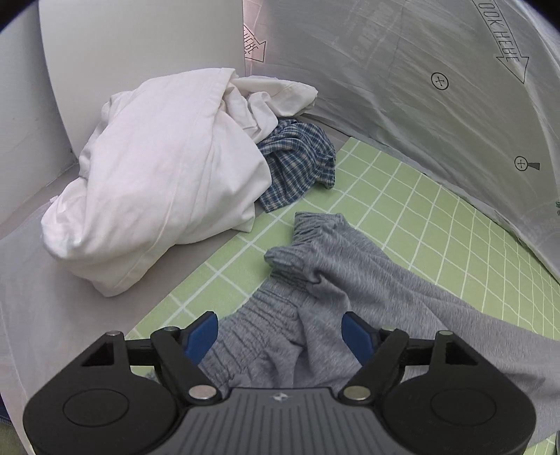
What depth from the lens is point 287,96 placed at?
31.5 cm

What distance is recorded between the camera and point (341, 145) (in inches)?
16.12

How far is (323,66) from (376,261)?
0.39m

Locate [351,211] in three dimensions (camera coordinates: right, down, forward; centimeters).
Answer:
(8.8, -5.2, 30.9)

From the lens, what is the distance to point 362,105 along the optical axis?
39.3 cm

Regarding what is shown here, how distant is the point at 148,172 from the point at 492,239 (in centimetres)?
47.0

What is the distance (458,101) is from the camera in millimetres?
282

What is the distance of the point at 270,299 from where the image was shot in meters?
0.22

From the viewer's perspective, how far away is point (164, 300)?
220 millimetres

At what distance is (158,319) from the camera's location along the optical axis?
21.0cm

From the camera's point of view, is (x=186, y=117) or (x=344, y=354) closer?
(x=344, y=354)

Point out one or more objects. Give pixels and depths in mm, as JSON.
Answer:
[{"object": "grey sweatpants", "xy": [350, 280], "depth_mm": 209}, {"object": "plaid cloth", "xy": [298, 161], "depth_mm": 292}, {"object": "green checked mat", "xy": [420, 217], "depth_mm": 323}, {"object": "white shirt", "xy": [158, 182], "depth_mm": 180}]

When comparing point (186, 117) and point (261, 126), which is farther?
point (261, 126)

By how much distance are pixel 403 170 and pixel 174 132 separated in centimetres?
34.2

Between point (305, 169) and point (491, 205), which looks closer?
point (305, 169)

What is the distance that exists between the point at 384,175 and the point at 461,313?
0.787ft

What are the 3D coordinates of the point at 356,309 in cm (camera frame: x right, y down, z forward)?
(6.4, 4.6, 20.9)

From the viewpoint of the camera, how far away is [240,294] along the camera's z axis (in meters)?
0.23
